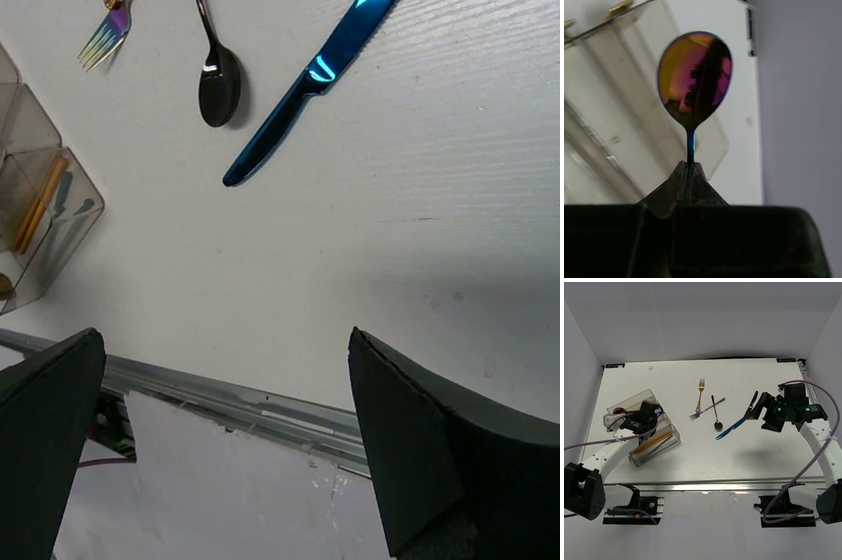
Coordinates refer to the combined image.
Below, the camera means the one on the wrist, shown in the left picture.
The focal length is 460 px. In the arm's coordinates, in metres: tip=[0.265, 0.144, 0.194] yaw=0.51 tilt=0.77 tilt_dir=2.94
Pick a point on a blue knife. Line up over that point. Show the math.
Blue knife: pixel (306, 91)
Spot straight below the gripper: (409, 217)
Gap right in the picture ≈ -0.075 m
Gap up in the picture ≈ 0.072 m
Picture right, in the arm's axes = (cos(yaw), sin(yaw)) = (cos(0.51), sin(0.51)) = (0.873, 0.488)
Picture up, in the arm's axes = (-sin(yaw), cos(yaw)) = (-0.488, 0.873)
Move = gap right · picture right + gap up · picture up = -0.075 · (0.873, 0.488) + 0.072 · (-0.488, 0.873) = (-0.101, 0.026) m
Goal = tip + move = (0.265, 0.144) + (-0.101, 0.026) = (0.164, 0.170) m
Length of the move = √((-0.101)² + 0.026²) = 0.104 m
Already lined up (within 0.02 m)? 0.104 ≥ 0.02, so no
